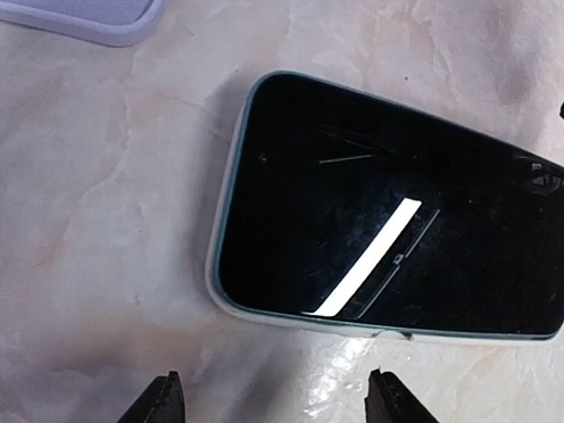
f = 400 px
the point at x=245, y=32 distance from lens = 13.9 centimeters.
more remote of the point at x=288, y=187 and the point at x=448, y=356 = The point at x=448, y=356.
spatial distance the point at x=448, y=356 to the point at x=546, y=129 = 11.9 centimeters.
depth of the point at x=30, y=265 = 11.3 centimeters.
